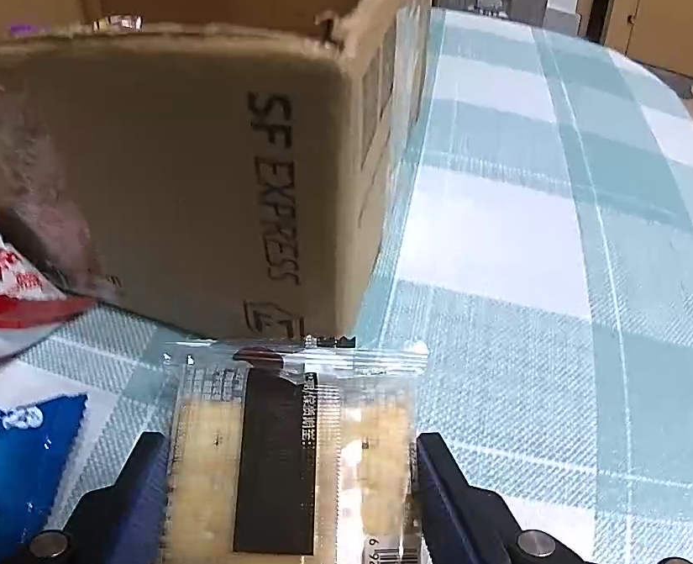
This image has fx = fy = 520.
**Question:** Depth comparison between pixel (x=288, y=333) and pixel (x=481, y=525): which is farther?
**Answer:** Pixel (x=288, y=333)

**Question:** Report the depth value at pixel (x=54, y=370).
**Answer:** 0.148 m

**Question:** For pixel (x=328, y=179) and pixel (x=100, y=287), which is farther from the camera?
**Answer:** Pixel (x=100, y=287)

